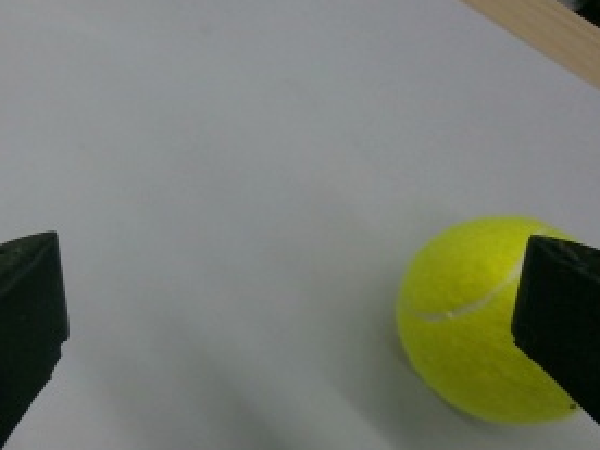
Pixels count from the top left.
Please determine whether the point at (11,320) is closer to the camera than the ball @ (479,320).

Yes

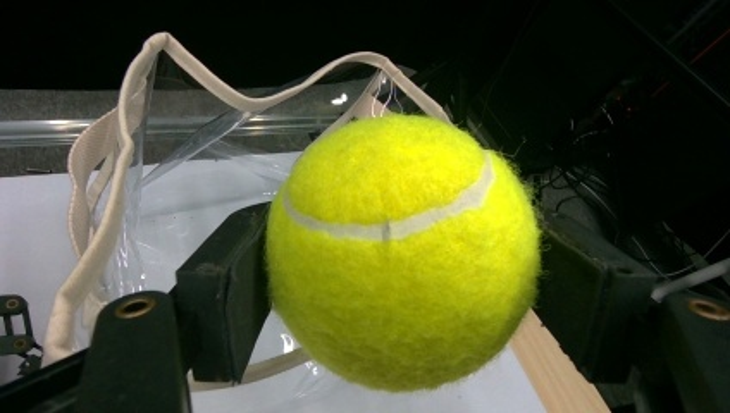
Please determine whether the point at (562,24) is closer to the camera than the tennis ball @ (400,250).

No

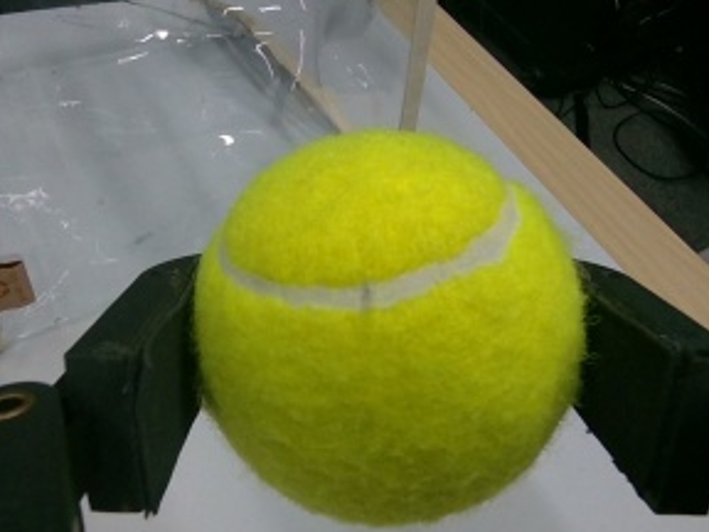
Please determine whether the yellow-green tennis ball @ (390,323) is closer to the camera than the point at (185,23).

Yes

